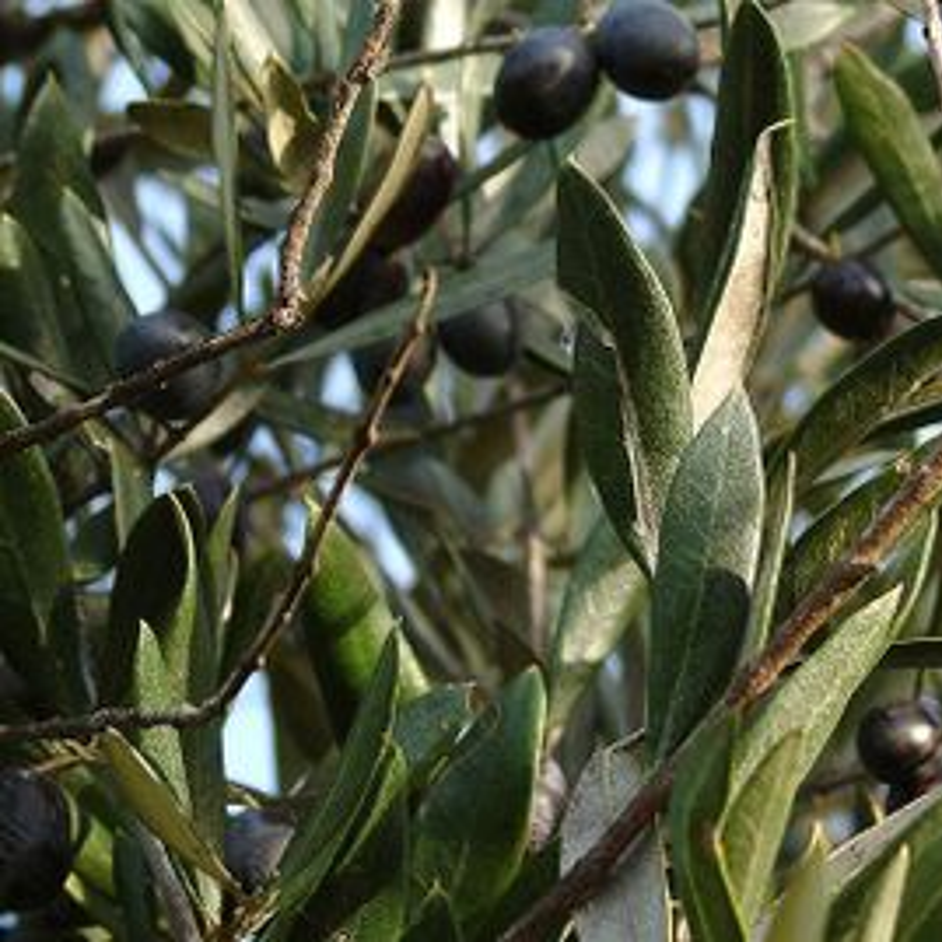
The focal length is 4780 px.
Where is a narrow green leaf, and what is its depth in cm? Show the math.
Position in the image: (632, 362)
Opposite edges: (576, 166), (649, 565)
Size in pixels = sqrt((649 - 576)^2 + (565 - 166)^2) = 406 px
Real size ≈ 5.0 cm
Depth = focal length * real size / size in pixels = 4780 * 5.0 / 406 = 58.9 cm
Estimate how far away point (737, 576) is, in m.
0.56
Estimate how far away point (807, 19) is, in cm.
75.3
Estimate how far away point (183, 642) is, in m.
0.59
